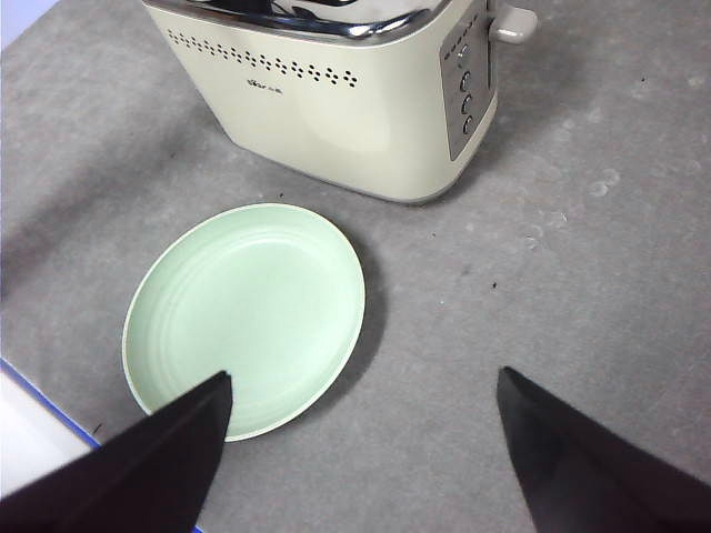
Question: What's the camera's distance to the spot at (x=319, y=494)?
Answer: 0.339 m

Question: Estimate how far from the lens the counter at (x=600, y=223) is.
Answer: 0.390 m

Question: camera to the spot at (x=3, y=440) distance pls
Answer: 0.411 m

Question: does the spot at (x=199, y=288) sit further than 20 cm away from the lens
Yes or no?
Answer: yes

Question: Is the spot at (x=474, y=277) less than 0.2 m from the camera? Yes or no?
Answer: no

